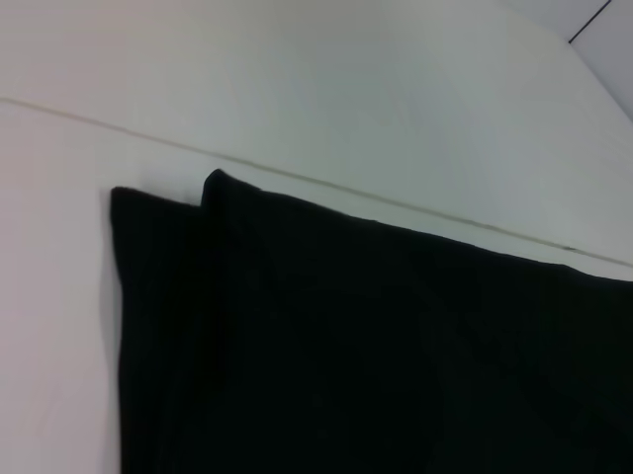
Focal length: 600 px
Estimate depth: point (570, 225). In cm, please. 58.5
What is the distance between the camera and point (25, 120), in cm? 29.2
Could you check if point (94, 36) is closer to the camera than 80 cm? Yes
